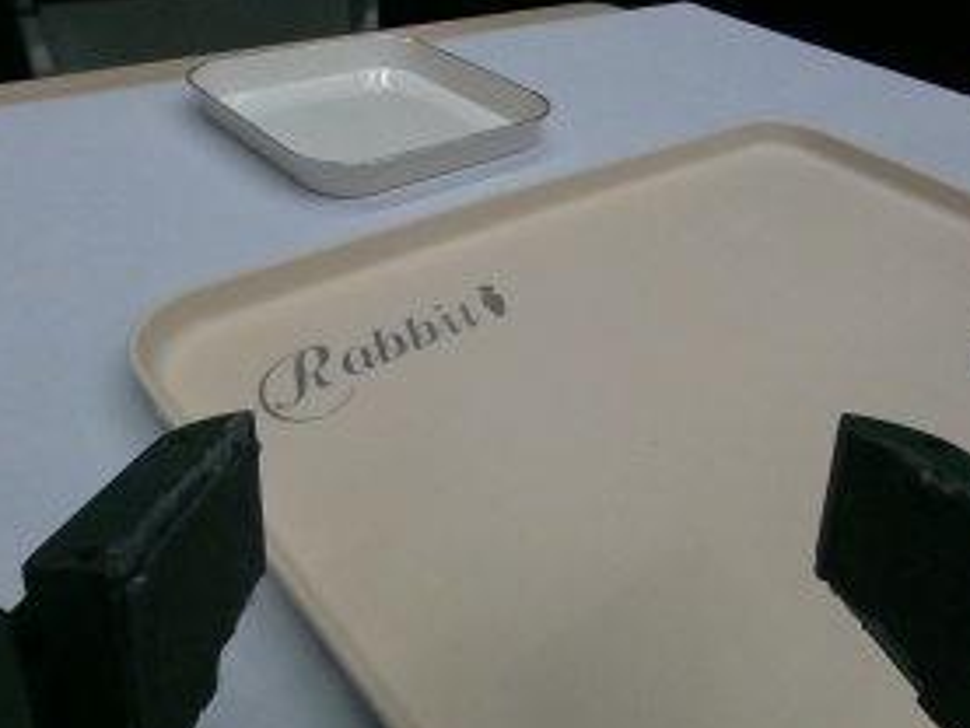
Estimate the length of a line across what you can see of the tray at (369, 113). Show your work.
Real span ≈ 15.8 cm
Opposite edges: (235, 135), (521, 87)
Span in the image = √((521 − 235)² + (135 − 87)²) = 290 px
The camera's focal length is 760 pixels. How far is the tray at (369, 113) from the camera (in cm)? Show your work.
Depth = focal length × real span ÷ span in the image = 760 × 15.8 ÷ 290 = 41.4 cm
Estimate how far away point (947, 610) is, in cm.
7.8
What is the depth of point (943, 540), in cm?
7.8
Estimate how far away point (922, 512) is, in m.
0.08
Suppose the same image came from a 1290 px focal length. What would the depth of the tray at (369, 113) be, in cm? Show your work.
Depth = focal length × real span ÷ span in the image = 1290 × 15.8 ÷ 290 = 70.3 cm
